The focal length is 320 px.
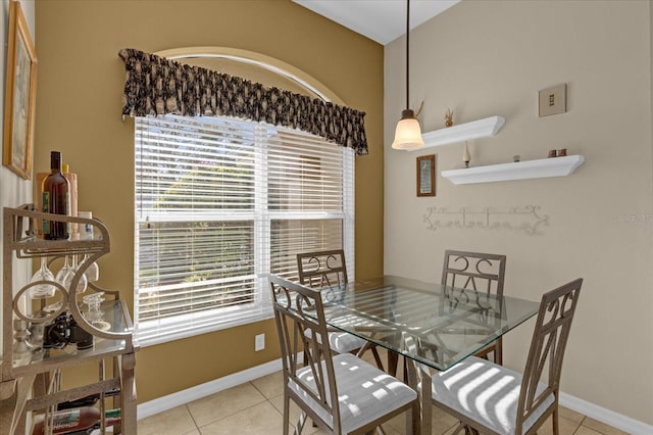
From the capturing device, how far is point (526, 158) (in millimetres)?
2400

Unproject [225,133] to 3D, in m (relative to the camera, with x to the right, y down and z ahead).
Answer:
(-0.77, -0.64, 2.47)

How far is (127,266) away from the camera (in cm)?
207

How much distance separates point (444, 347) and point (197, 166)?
1971 mm

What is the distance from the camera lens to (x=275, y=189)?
279cm

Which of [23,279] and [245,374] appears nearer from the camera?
[23,279]

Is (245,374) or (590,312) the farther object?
(245,374)

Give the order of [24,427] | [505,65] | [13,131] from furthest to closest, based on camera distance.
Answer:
[505,65] → [13,131] → [24,427]

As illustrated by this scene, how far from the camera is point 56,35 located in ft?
5.99

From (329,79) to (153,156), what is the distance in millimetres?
1752

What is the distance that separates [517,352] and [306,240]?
1933mm

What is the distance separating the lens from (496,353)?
2.09m

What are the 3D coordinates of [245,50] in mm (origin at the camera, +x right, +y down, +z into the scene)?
(-637, -1309, 2529)

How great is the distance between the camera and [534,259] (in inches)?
93.9

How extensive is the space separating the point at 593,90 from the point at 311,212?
88.3 inches

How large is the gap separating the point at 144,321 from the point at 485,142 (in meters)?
2.88

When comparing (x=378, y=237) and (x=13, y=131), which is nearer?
(x=13, y=131)

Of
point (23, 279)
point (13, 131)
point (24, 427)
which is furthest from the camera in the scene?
point (23, 279)

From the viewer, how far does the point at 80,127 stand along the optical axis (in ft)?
6.26

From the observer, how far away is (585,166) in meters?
2.14

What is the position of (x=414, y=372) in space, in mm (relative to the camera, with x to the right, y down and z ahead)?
(449, 786, 1639)

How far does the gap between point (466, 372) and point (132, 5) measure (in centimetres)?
294

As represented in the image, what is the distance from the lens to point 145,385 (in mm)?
2135
